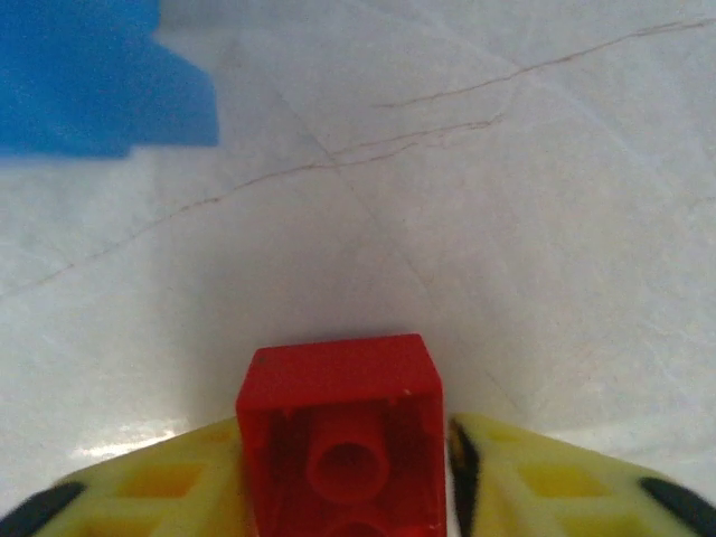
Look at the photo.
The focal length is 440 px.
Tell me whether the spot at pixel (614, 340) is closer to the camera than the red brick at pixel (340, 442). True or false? False
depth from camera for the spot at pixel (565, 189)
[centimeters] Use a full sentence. The spot at pixel (565, 189) appears at a camera distance of 8.3cm.
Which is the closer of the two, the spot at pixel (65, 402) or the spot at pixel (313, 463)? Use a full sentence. Of the spot at pixel (65, 402) and the spot at pixel (313, 463), the lower depth value goes to the spot at pixel (313, 463).
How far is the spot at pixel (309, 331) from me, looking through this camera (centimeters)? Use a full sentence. The camera is separated from the spot at pixel (309, 331) by 8.8cm.
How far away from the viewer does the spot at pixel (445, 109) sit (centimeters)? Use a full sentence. Measured from the camera, the spot at pixel (445, 109) is 7.8cm away.
